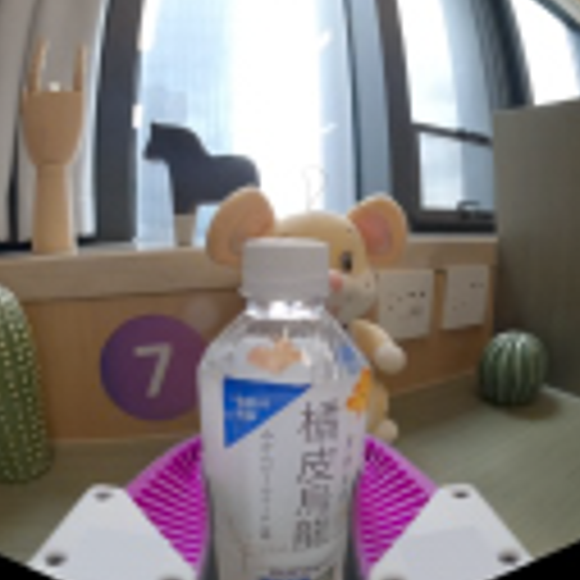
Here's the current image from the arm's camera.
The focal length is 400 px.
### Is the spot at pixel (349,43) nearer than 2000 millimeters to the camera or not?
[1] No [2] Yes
2

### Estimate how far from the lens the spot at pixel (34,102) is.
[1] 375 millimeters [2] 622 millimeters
1

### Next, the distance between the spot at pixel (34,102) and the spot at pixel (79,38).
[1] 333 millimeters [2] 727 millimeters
1

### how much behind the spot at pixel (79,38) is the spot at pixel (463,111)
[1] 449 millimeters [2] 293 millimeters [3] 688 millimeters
3

